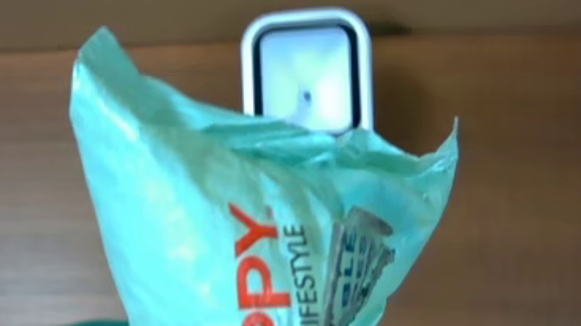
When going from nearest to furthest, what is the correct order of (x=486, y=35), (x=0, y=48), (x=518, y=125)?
(x=518, y=125)
(x=486, y=35)
(x=0, y=48)

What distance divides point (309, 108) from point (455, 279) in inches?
6.36

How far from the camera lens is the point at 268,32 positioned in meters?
0.366

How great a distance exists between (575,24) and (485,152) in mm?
139

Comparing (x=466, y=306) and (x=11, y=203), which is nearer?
(x=466, y=306)

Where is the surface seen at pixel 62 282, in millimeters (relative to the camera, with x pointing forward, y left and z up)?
(394, 183, -96)

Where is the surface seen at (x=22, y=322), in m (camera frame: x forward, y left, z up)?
(0.384, 0.213, -0.126)

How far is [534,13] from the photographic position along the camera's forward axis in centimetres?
43.6

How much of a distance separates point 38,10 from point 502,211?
16.37 inches

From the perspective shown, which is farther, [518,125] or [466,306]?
[518,125]

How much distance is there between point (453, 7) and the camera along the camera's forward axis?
0.431 meters

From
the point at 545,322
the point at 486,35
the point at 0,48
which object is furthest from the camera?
the point at 0,48

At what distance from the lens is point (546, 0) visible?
1.388 feet

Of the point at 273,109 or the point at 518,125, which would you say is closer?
the point at 273,109

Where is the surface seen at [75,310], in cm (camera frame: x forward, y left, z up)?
(38.4, 16.9, -11.6)

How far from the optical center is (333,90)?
0.358 meters

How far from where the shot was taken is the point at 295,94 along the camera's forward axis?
361mm

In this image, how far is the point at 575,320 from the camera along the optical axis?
35.5 cm

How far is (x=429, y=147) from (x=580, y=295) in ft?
0.486

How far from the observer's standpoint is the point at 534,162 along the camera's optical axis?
0.404 meters

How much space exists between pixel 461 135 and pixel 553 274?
123 millimetres

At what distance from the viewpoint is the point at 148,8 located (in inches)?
17.22

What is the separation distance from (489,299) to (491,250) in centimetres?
3.6
